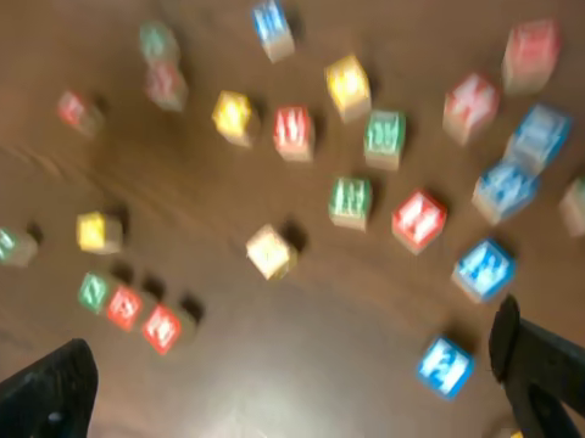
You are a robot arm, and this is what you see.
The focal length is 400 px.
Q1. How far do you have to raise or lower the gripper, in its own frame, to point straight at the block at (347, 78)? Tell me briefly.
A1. It's 38mm up.

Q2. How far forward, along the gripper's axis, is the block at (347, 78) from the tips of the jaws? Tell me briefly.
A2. Still 301mm.

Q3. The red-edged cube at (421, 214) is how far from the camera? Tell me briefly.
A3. Maybe 308mm.

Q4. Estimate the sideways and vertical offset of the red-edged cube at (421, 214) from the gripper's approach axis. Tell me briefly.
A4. You'd move 107mm to the right and 55mm down.

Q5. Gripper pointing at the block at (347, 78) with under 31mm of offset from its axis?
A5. nope

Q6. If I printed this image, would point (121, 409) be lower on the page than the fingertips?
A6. Yep.

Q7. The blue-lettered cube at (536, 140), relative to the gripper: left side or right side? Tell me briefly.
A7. Right, I think.

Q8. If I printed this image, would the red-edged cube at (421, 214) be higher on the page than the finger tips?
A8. Yep.

